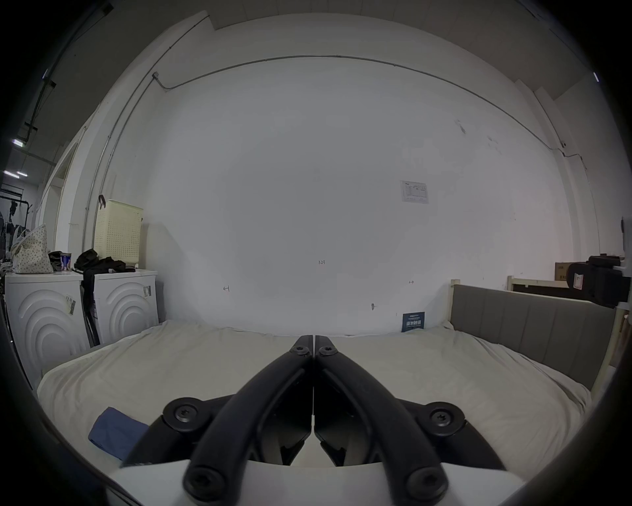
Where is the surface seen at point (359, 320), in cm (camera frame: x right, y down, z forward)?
(27.8, 43.0, 114.6)

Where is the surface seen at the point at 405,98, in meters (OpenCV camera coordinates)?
(0.833, -1.446, 1.218)

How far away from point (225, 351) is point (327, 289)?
69.4 cm

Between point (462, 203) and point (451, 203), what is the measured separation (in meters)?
0.137

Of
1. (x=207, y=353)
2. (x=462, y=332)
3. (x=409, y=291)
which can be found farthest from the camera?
(x=409, y=291)

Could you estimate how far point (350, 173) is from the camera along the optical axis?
119.6 centimetres

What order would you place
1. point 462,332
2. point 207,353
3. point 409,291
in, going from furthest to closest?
point 409,291 → point 462,332 → point 207,353

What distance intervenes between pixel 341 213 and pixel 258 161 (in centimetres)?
71.4

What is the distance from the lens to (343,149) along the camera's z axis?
1.204 meters

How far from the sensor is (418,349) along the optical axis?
78.5cm

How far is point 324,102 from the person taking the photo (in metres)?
1.222

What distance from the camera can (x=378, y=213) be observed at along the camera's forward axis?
1.180 metres

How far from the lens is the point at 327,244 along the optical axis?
1178 mm

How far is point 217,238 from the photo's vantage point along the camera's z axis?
119.6cm

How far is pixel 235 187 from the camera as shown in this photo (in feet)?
3.965

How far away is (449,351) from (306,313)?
858mm

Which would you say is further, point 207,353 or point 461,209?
point 461,209

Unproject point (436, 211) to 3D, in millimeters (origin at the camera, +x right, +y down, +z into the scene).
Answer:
(880, -311, 1173)

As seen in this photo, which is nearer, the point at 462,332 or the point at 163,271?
the point at 462,332

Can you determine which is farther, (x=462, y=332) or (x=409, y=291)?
(x=409, y=291)

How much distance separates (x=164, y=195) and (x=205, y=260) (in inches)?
30.35

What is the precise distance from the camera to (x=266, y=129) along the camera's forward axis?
4.013 feet

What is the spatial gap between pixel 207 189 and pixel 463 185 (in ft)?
6.748
